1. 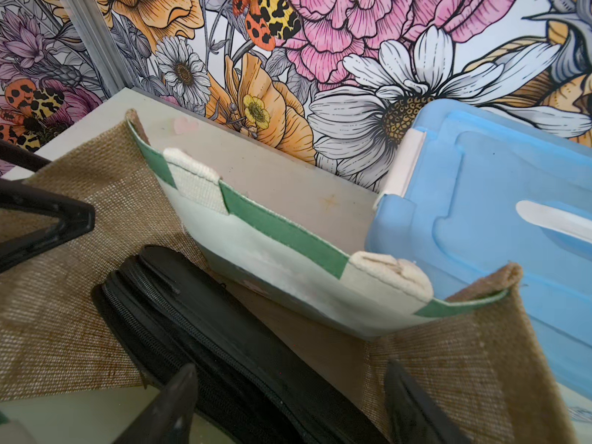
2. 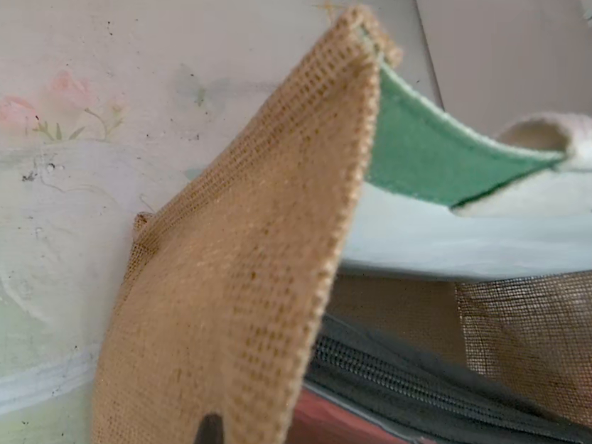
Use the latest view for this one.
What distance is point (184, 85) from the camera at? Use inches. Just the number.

13.4

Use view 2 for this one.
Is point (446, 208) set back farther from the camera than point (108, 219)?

no

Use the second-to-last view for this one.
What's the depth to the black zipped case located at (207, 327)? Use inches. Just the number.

6.8

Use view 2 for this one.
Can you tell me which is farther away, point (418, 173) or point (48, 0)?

point (48, 0)

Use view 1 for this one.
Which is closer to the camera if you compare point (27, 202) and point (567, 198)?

point (27, 202)

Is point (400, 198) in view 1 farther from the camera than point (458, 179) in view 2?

yes

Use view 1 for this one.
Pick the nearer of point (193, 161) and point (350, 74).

point (193, 161)

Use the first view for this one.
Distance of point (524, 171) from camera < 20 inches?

yes

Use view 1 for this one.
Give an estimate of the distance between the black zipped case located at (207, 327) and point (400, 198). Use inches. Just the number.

7.5

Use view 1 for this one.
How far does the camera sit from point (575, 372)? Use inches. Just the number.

6.6

